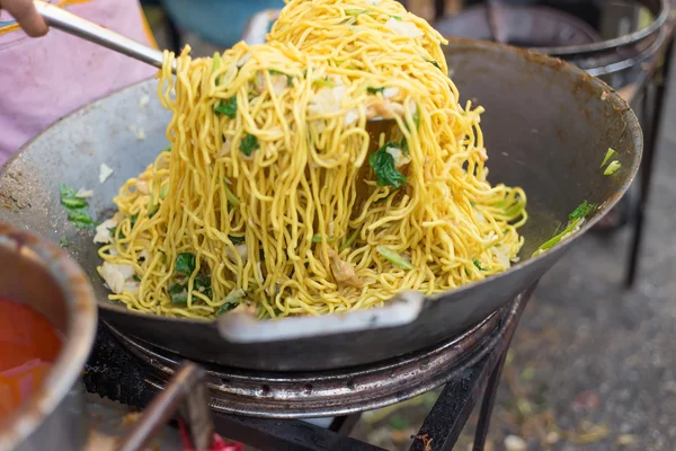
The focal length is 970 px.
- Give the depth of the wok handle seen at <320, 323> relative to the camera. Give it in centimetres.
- 68.1 cm
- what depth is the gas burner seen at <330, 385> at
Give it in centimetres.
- 80.3 cm
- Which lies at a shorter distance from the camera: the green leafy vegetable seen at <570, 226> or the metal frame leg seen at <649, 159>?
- the green leafy vegetable
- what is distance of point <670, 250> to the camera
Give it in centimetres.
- 173.3 cm
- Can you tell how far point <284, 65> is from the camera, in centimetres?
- 83.1 cm
